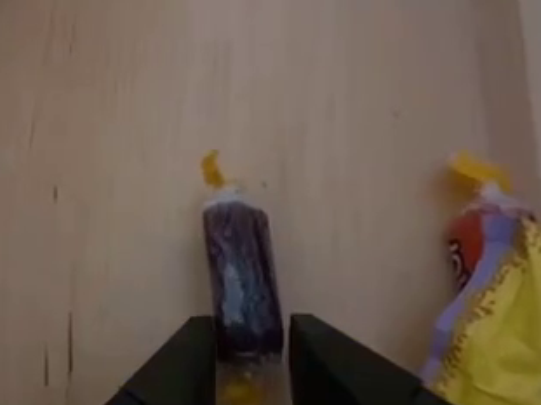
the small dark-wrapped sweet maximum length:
5 cm
